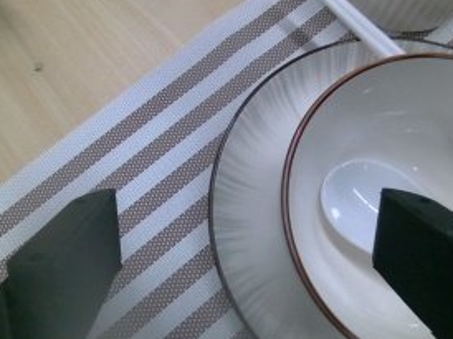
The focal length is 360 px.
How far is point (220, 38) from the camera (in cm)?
22.7
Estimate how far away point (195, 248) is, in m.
0.199
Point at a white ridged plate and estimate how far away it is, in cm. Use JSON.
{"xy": [250, 229], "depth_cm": 18.8}
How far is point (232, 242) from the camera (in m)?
0.177
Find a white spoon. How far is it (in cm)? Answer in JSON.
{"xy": [352, 200], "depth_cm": 17.1}
